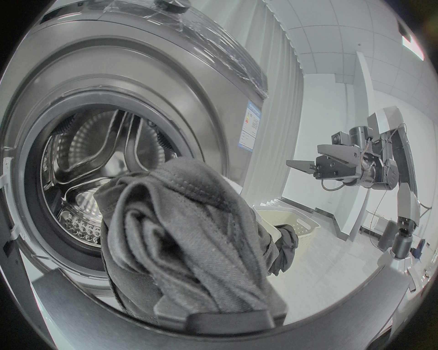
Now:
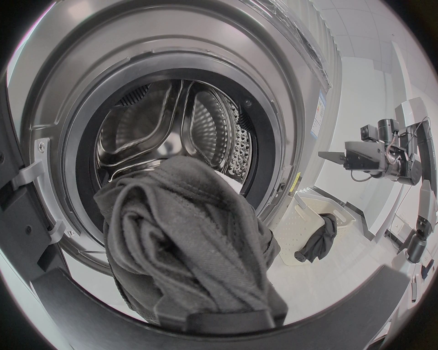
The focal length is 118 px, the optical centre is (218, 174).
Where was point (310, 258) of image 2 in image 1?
[274, 271]
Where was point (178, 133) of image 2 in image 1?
[122, 153]
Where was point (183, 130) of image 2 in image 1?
[128, 149]
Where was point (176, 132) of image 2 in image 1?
[121, 152]
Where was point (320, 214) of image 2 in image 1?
[276, 226]
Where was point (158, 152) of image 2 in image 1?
[107, 171]
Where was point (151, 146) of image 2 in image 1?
[98, 165]
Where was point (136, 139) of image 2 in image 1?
[86, 158]
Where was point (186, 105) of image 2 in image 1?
[132, 126]
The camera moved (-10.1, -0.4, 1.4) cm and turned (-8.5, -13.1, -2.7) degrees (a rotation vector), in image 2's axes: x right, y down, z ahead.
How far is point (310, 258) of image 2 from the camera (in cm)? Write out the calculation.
Same point in image 1: (274, 271)
Lens distortion: too large to triangulate
Depth: about 36.6 cm
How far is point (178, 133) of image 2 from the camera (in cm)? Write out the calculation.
Same point in image 1: (122, 153)
Lens distortion: too large to triangulate
Depth: about 35.3 cm
